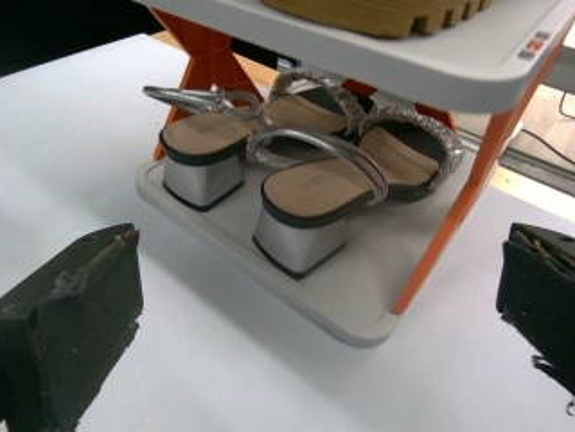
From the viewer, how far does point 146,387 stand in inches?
8.55

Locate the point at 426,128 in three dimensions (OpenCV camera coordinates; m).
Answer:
(0.118, -0.074, 0.331)

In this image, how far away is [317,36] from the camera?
14.4 centimetres

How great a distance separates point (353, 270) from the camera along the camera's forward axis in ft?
0.89

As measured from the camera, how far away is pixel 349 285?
26.1 cm

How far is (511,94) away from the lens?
4.97 inches

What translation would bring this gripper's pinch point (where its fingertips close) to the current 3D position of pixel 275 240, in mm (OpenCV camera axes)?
(-16, 9, 144)

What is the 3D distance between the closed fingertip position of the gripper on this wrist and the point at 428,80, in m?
0.07

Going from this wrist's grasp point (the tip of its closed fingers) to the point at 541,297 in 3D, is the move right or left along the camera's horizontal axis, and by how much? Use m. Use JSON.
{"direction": "right", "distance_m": 0.043}

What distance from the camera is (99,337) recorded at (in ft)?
0.24

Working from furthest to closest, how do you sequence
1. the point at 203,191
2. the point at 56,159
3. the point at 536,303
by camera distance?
the point at 56,159, the point at 203,191, the point at 536,303

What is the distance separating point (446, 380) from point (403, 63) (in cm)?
18.7

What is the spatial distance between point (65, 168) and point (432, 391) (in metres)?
0.34

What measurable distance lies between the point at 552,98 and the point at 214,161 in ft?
7.10

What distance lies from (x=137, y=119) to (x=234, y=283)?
23.1 cm

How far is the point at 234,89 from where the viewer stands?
1.213ft

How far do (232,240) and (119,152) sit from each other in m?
0.16

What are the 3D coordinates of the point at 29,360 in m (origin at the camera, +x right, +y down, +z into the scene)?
(-0.038, 0.021, 0.057)

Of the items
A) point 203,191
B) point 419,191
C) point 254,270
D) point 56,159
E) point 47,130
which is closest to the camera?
point 254,270

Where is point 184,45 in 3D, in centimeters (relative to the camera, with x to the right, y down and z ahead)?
(-8.2, -13.5, 30.9)

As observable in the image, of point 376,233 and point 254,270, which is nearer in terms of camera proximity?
point 254,270

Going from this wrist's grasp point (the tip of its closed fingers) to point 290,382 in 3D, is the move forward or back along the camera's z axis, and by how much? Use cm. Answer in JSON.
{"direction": "forward", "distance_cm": 11.2}

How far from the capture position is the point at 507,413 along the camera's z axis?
219 mm

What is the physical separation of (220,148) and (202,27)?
0.361 ft

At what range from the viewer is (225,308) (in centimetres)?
25.5

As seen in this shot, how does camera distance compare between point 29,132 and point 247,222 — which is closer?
point 247,222
